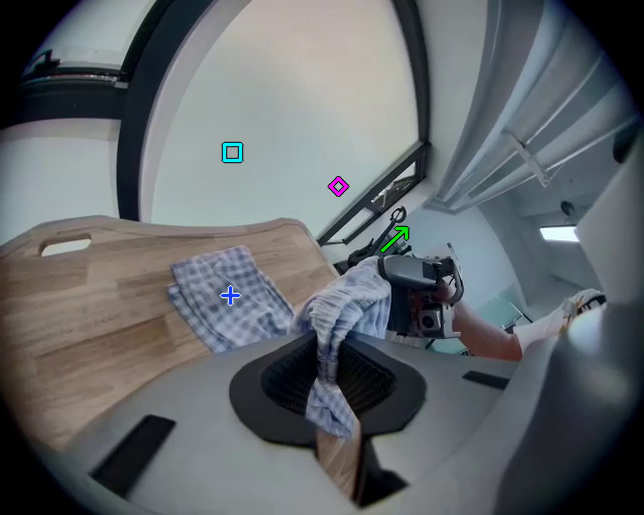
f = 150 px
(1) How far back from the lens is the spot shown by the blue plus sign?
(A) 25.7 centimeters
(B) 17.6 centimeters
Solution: (A)
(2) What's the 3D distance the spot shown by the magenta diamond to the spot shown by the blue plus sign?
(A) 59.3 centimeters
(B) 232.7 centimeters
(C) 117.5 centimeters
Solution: (C)
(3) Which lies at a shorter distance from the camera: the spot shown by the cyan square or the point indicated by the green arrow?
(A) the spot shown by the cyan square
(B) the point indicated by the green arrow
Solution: (A)
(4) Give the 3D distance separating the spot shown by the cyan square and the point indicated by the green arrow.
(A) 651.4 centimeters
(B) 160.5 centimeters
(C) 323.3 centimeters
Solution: (C)
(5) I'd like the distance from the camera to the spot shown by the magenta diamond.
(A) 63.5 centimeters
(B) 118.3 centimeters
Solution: (B)
